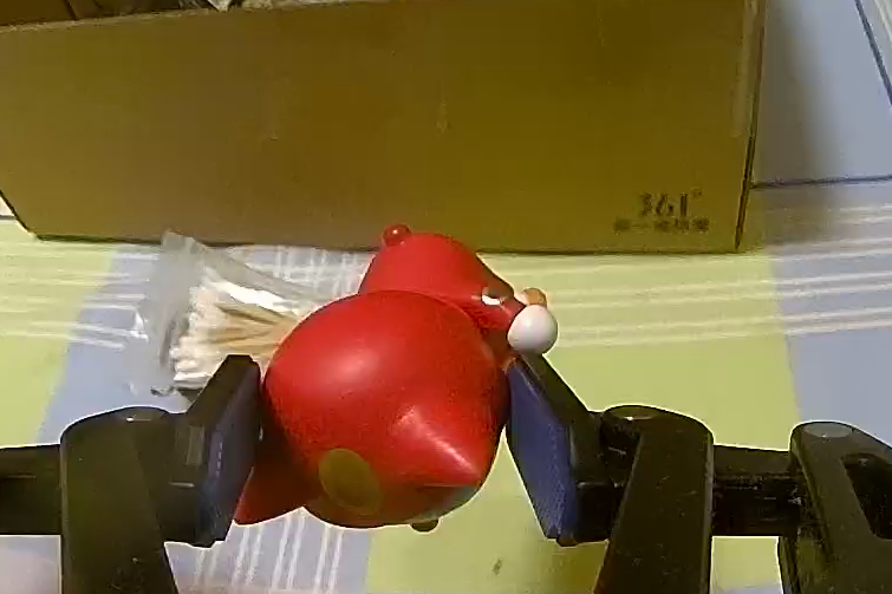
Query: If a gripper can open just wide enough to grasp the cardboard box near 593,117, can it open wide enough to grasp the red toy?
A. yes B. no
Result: A
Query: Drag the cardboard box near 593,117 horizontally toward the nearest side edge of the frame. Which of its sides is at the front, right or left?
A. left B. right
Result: B
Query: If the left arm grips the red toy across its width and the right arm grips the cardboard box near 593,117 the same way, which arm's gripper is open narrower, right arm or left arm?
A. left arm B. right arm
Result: A
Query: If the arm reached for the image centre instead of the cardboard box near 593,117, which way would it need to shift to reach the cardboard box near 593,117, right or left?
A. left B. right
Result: B
